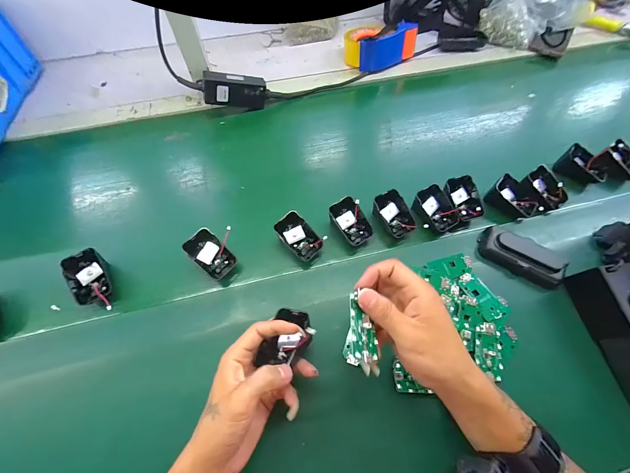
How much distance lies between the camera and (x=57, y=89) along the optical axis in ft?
2.02

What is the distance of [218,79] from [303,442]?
1.898 feet

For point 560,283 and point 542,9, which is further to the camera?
point 542,9

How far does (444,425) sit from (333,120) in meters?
0.67

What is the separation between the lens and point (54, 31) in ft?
2.51

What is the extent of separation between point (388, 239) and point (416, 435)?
0.808 ft

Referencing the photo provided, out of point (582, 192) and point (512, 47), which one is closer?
point (582, 192)

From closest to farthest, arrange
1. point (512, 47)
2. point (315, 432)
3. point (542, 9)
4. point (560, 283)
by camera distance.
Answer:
point (315, 432) < point (560, 283) < point (542, 9) < point (512, 47)

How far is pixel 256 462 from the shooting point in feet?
0.94

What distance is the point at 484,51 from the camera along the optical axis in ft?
2.20

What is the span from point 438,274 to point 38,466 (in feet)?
2.75

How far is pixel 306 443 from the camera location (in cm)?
30.4

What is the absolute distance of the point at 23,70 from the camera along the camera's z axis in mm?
621

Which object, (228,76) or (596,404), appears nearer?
(596,404)

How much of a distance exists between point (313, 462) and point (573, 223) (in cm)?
49.4

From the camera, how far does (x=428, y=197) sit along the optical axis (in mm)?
431

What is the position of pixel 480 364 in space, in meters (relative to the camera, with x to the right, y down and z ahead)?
(0.196, 0.151, 0.332)

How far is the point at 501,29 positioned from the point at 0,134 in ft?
3.60

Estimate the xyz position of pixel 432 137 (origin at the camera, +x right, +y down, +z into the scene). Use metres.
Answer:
(0.223, -0.188, 0.531)

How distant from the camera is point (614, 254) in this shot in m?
0.38

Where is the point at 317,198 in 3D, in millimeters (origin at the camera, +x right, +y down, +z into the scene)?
(8, -111, 815)

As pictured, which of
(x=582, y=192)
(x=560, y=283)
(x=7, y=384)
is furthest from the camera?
(x=7, y=384)

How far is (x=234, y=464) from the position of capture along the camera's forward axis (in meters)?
0.25
